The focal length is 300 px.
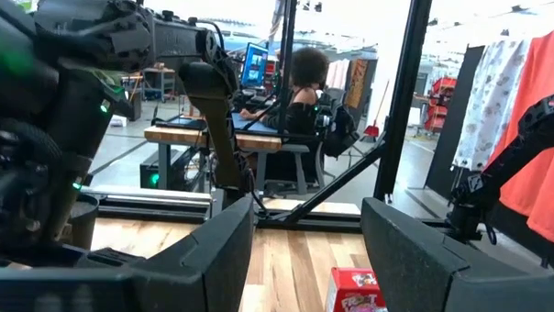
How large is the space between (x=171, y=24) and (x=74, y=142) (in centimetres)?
17.2

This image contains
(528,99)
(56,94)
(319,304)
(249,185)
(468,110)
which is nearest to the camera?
(56,94)

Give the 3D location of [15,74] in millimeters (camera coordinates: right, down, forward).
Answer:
(-146, -45, 169)

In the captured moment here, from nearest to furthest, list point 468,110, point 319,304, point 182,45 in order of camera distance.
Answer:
point 182,45 → point 319,304 → point 468,110

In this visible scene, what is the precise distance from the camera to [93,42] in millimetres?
201

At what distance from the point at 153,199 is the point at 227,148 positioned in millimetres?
330

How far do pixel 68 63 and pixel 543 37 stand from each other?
3.934m

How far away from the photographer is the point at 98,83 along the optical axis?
0.708 ft

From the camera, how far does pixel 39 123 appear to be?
7.67 inches

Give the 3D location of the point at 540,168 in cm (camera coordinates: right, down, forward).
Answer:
(232.8, 10.9, 253.5)

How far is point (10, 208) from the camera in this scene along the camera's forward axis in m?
0.169

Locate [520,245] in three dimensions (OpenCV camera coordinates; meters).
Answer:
(2.306, 0.847, 2.713)

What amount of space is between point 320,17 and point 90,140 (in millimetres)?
5011

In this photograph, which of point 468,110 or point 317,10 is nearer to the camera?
point 468,110

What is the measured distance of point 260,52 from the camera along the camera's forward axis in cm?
312.0

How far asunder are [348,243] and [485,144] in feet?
10.934

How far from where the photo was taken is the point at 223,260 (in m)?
0.068

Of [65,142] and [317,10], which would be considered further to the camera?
[317,10]

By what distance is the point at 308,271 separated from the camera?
581 mm

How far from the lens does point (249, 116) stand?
2.059 m

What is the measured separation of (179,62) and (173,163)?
65.14 inches

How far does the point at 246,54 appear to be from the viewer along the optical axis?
9.985 feet

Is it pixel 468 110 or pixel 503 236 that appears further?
pixel 468 110
